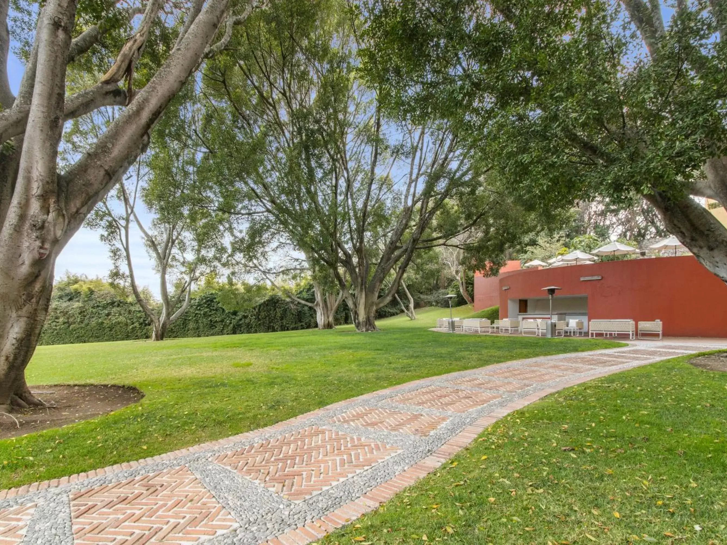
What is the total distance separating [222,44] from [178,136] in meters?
6.27

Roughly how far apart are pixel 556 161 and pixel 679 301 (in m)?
12.8

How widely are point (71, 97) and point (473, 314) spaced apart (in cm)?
2597

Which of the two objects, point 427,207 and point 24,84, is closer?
point 24,84

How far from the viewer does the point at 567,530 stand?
235 cm

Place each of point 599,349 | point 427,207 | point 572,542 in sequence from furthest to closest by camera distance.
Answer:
point 427,207 → point 599,349 → point 572,542

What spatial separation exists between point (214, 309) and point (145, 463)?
2320 cm

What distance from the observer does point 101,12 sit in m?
6.73

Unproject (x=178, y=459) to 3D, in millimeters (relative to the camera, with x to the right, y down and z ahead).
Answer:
(-1830, 1846, 3729)

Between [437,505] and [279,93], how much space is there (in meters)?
16.9

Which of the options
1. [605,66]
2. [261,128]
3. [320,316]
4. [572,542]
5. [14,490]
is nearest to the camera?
[572,542]

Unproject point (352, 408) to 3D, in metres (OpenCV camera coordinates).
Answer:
(-0.16, 1.93, 5.36)

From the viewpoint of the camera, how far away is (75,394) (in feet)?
21.6

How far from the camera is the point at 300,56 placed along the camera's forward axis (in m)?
15.0

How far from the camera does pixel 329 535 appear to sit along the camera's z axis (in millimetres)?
2430

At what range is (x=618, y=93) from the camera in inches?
241

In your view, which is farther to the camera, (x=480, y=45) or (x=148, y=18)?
(x=480, y=45)

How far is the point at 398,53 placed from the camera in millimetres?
8030

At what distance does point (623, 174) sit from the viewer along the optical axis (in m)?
5.60

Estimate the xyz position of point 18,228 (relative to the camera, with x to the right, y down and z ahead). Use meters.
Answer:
(-4.22, -0.54, 4.60)

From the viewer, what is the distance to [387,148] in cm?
1706

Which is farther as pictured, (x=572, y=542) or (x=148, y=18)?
(x=148, y=18)

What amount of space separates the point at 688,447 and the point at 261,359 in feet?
30.0
